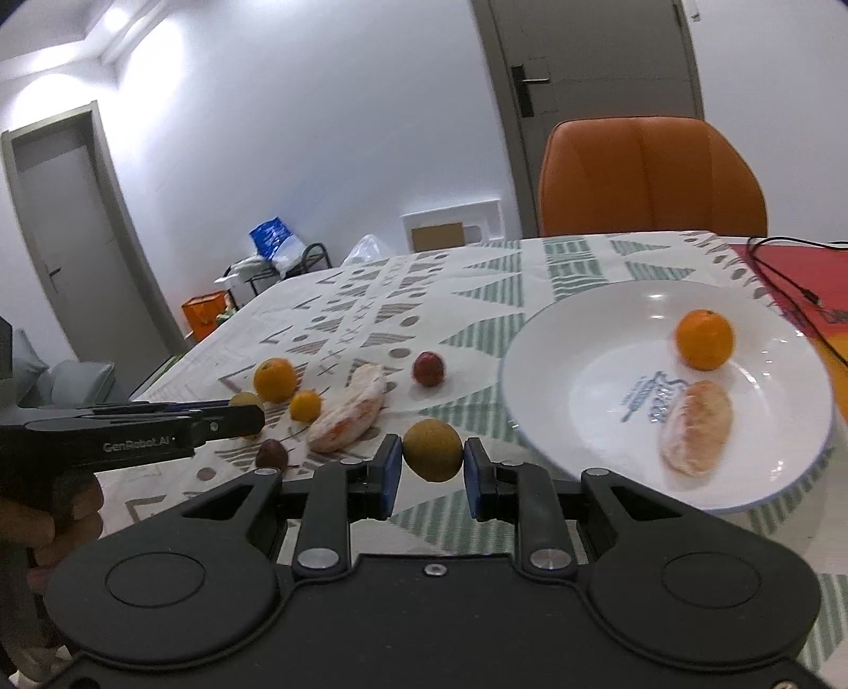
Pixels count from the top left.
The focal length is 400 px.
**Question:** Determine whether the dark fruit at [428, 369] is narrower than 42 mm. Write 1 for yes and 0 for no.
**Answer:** 1

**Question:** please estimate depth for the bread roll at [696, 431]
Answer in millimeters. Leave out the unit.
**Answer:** 165

